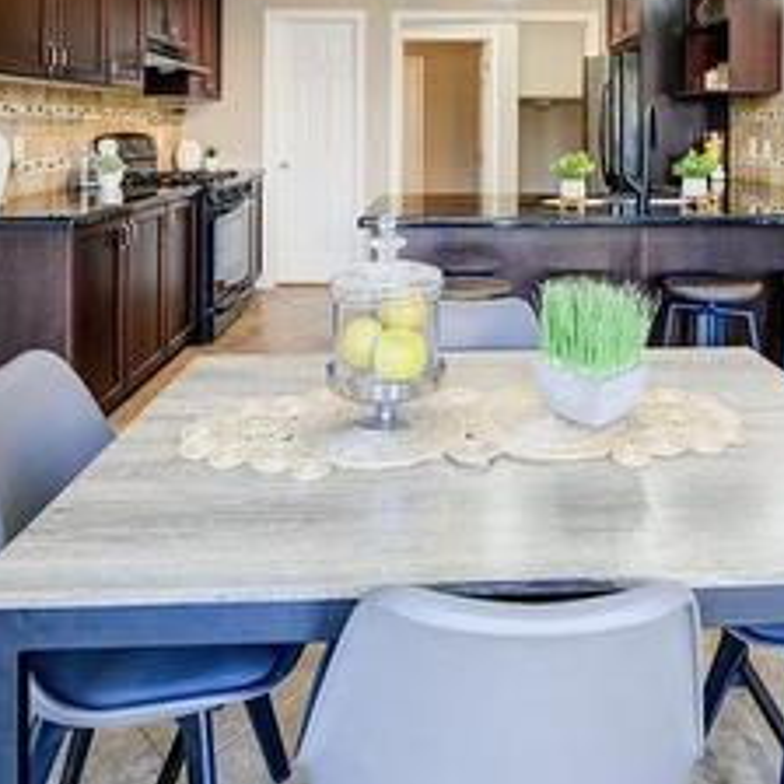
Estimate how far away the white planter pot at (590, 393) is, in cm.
159.0
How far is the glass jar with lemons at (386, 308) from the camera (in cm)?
156.1
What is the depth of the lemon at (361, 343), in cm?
153.5
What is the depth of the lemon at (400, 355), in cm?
150.8
